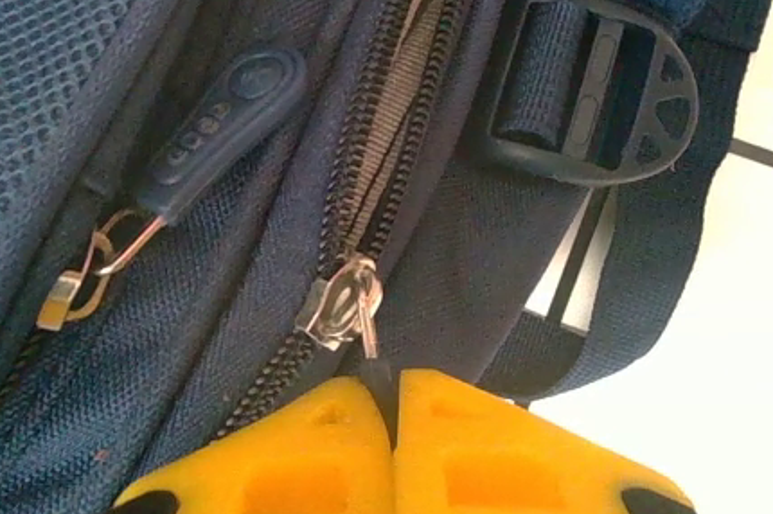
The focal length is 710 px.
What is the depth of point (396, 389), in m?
0.085
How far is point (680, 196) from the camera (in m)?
0.168
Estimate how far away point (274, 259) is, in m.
0.101
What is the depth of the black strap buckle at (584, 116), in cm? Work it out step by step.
Real span ≈ 3.2 cm
Endpoints: (567, 181), (616, 1)
Span in the image = √((616 - 567)² + (181 - 1)²) = 187 px
Depth = focal length × real span / span in the image = 710 × 3.2 / 187 = 12.1 cm
